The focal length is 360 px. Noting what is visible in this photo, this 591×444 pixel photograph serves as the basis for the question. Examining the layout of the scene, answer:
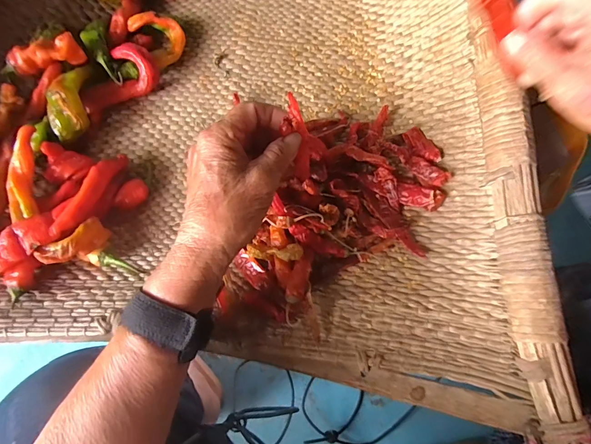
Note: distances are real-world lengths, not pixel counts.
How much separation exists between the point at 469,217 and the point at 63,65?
1.554ft

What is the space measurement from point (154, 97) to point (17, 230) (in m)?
0.213

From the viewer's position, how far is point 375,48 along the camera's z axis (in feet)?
1.530

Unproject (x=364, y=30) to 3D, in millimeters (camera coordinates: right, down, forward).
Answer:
(94, -259, 482)

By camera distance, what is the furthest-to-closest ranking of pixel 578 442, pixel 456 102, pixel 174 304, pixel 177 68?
pixel 177 68, pixel 456 102, pixel 578 442, pixel 174 304

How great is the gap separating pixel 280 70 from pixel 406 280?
297 millimetres

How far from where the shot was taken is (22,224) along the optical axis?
1.034 ft

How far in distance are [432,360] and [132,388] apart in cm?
24.2

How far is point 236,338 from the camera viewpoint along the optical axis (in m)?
0.314

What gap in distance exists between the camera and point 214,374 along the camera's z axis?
0.638 meters

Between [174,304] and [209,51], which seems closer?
[174,304]

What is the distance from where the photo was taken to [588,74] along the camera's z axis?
0.213m

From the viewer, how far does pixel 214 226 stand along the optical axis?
22.2cm

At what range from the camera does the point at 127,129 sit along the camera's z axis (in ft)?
1.367

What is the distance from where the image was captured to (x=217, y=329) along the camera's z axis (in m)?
0.316

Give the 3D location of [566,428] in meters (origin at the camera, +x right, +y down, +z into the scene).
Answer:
(0.208, 0.159, 0.273)

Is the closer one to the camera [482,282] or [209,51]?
[482,282]

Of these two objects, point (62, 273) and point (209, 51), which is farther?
point (209, 51)

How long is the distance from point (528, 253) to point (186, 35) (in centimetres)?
46.9

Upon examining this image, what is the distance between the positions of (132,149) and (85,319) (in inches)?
7.59

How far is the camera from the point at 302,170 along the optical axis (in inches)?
11.46

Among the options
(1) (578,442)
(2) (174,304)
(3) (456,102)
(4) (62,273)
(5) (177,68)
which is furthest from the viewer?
(5) (177,68)

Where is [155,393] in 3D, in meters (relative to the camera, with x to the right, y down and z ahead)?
(-0.085, 0.104, 0.216)
